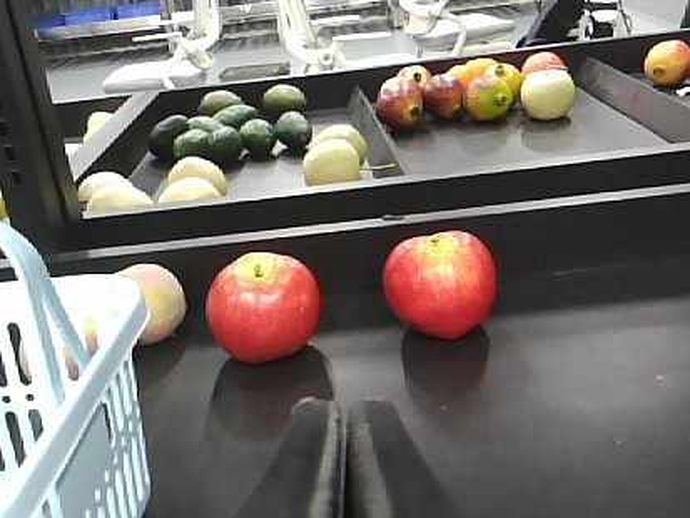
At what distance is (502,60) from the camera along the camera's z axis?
5.114 ft

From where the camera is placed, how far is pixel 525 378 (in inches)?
25.70

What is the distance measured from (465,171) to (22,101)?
46.4 cm

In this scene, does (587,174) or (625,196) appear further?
(587,174)

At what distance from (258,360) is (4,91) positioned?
36.0cm

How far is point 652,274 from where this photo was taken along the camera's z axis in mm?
798

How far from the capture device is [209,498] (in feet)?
1.834

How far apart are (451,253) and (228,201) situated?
31.3cm

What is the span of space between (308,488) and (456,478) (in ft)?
1.575

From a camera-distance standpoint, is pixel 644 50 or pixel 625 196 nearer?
pixel 625 196

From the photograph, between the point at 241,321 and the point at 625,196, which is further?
the point at 625,196

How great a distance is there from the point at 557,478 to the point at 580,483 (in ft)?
0.048

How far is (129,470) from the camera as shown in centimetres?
50.9

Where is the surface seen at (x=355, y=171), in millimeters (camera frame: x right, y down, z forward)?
(12, -111, 1048)

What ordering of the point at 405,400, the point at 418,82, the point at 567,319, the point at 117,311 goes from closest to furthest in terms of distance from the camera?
the point at 117,311 < the point at 405,400 < the point at 567,319 < the point at 418,82

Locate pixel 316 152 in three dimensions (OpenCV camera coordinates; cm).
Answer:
(-3.8, -13.7, 106.5)

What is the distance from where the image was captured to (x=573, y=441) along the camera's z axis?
0.571 meters

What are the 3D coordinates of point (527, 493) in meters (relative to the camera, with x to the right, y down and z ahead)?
(0.115, 0.149, 0.526)

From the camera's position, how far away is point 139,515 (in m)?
0.527

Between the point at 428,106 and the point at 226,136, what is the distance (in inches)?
13.97

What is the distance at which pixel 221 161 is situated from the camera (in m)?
1.293

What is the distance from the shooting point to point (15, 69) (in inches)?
31.36

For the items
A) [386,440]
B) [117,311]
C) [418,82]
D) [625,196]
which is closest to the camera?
[386,440]
